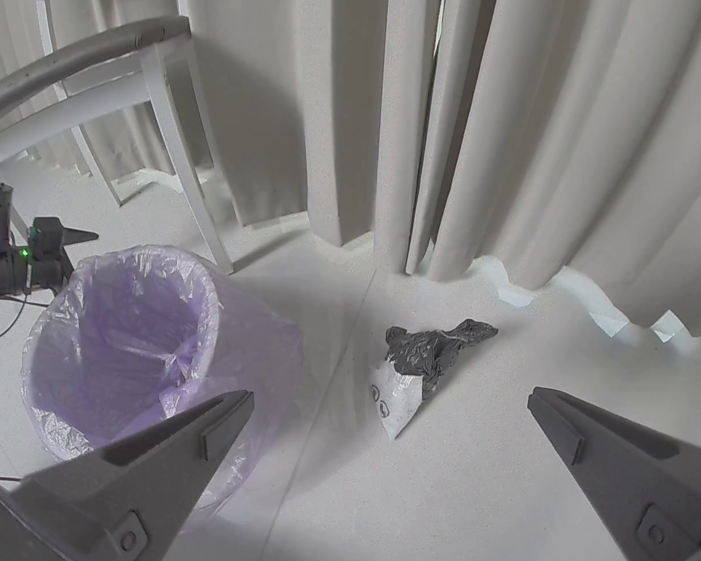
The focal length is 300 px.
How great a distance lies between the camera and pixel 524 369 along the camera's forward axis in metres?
0.447

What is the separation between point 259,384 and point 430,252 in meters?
0.358

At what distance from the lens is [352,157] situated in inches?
17.90

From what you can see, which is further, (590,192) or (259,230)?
(259,230)

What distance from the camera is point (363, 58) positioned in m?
0.337

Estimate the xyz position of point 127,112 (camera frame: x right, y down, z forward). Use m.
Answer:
(-0.642, -0.442, 0.651)

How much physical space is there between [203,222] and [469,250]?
459 mm

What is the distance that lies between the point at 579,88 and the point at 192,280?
20.75 inches

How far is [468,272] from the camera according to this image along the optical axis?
57.9cm

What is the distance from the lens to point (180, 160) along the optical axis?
15.34 inches

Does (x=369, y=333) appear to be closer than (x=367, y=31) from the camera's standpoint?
No

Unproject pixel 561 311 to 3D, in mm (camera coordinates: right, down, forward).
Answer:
(421, 73, 509)

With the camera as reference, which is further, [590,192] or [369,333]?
[369,333]

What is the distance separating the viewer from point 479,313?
1.706 feet

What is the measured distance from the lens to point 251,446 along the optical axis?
26.0 cm

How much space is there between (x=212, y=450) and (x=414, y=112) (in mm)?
359

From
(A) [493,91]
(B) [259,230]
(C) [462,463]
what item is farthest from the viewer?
(B) [259,230]

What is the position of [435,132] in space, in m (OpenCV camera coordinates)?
(0.101, -0.179, 0.322)

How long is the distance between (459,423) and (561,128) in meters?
0.459

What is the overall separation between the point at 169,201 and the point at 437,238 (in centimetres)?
71.4

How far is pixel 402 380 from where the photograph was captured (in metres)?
0.376

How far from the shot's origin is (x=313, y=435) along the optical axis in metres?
0.408

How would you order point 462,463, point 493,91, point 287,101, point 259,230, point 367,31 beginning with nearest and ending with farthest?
point 493,91 < point 367,31 < point 462,463 < point 287,101 < point 259,230
